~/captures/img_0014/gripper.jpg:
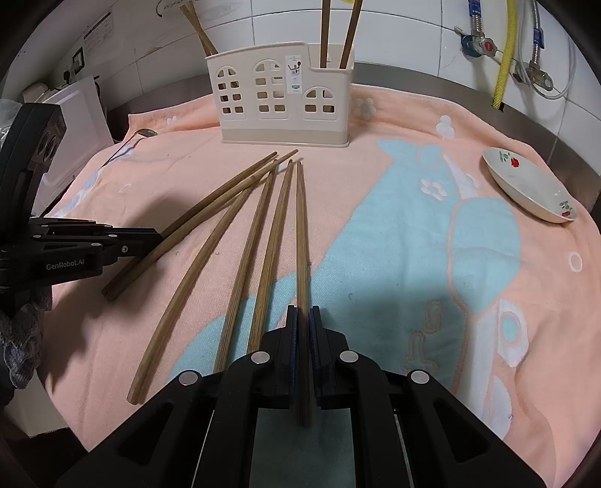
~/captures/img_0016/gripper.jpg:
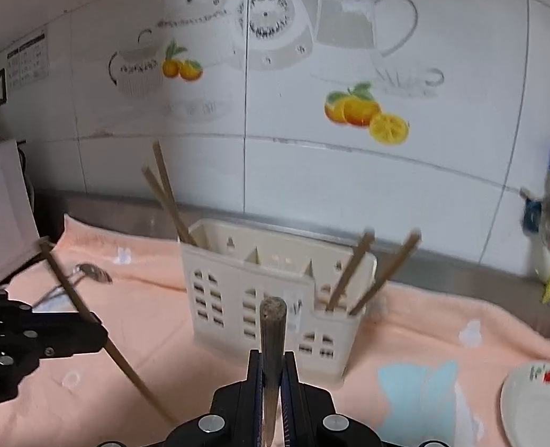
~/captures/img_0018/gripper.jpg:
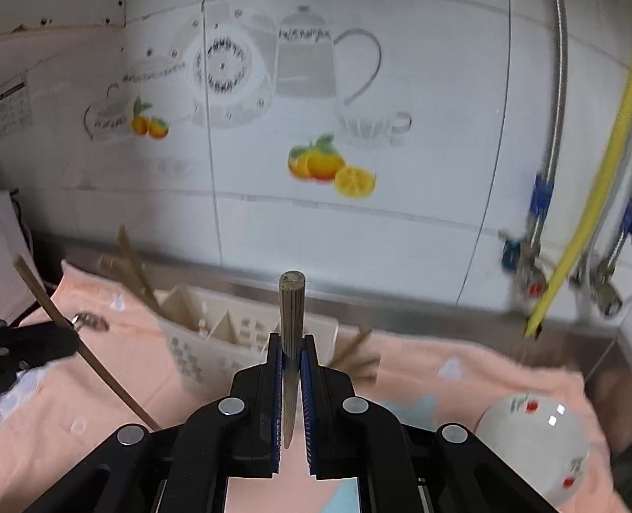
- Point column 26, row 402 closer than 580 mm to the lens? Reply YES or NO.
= YES.
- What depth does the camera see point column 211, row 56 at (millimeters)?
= 305
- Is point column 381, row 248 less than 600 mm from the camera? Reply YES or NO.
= YES.
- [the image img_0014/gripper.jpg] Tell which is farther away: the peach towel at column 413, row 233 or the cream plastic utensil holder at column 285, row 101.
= cream plastic utensil holder
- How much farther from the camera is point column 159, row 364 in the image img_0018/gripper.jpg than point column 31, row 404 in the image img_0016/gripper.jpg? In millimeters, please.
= 166
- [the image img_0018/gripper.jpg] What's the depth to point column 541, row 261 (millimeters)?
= 340
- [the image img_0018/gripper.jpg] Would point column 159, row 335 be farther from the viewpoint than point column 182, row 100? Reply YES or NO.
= YES.
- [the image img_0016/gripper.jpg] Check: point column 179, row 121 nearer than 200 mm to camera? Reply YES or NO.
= NO.
